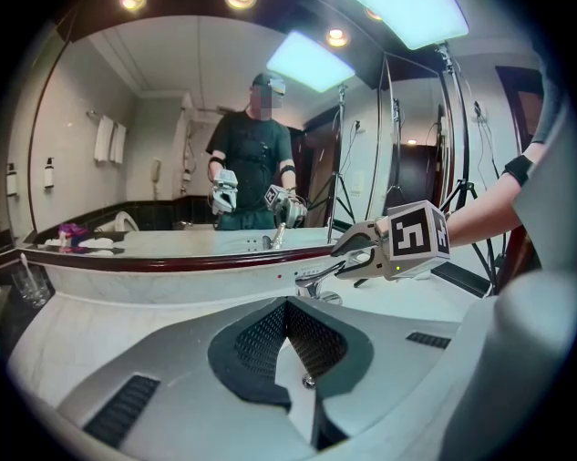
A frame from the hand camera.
Input: Please report the distance between the lens and pixel [310, 293]. Give it in millimetres. Tell me briefly.
Output: Depth: 275 mm.
Input: how far away is pixel [411, 248] from the camera in this shot
Give it in millimetres. Answer in a sentence.
Output: The camera is 130 mm from pixel [411, 248].
Input: Estimate the camera's range to pixel [180, 172]. Give it in millimetres. Answer in a sentence.
Output: That's 1400 mm.
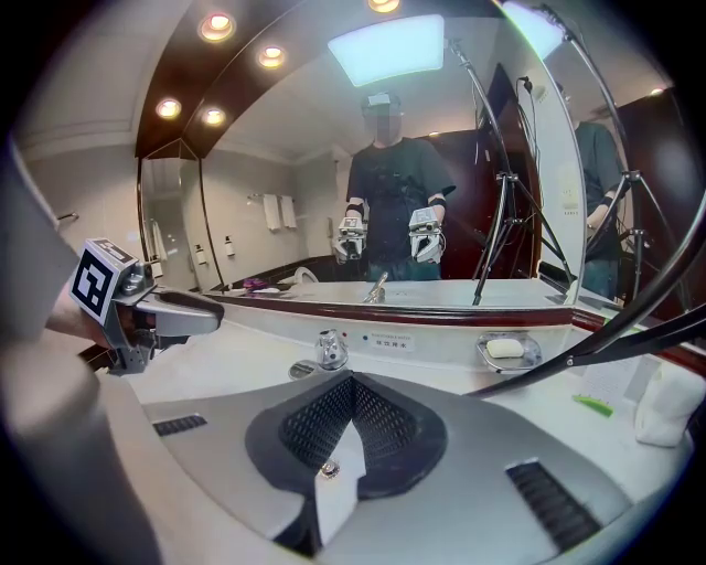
Input: Please report the distance between the lens and pixel [365, 398]. Give it in millimetres. Tell me briefly.
Output: Depth: 87 mm.
Input: how far away is pixel [224, 386] from the camera in this shot
Give it in millimetres. Answer in a sentence.
Output: The camera is 304 mm from pixel [224, 386].
Input: Estimate the camera's range to pixel [494, 237]. Give it in millimetres. Answer in a sentence.
Output: That's 347 mm.
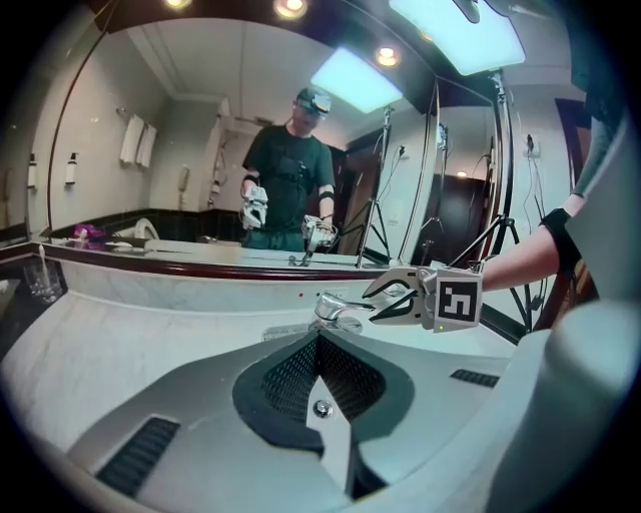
Input: Please report the distance between the lens and pixel [299, 325]. Give it in millimetres. Tell me briefly.
Output: Depth: 360 mm.
Input: how far away is pixel [437, 346] from the camera in this shot
Give it in millimetres. Answer in a sentence.
Output: The camera is 344 mm from pixel [437, 346].
Input: Estimate the camera's range to pixel [390, 314]. Give it in millimetres. Answer in a sentence.
Output: That's 249 mm.
